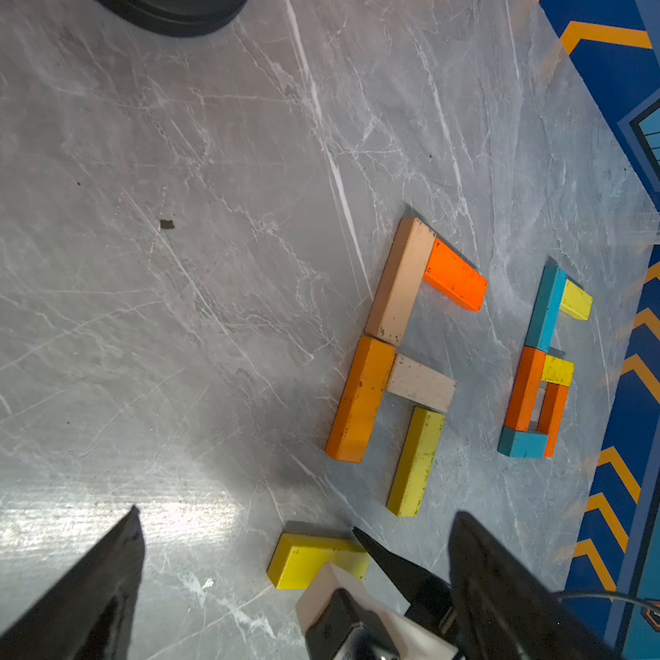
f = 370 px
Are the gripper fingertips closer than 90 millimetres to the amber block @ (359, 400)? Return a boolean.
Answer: False
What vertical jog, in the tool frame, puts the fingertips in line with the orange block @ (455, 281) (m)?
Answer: Down 0.023 metres
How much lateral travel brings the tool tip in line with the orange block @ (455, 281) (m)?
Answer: Right 0.133 metres
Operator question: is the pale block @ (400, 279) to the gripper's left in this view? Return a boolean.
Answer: False
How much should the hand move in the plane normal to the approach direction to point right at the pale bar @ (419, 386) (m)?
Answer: Right 0.100 metres / down 0.093 metres
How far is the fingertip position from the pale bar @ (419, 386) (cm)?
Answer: 23.3 centimetres
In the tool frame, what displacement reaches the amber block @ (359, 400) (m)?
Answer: Right 0.043 metres / down 0.079 metres / forward 0.155 metres
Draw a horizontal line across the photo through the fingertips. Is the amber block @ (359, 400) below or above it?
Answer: Above
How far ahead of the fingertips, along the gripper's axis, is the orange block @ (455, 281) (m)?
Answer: 0.234 metres
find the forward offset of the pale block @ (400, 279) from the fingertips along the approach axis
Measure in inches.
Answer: 7.8 inches
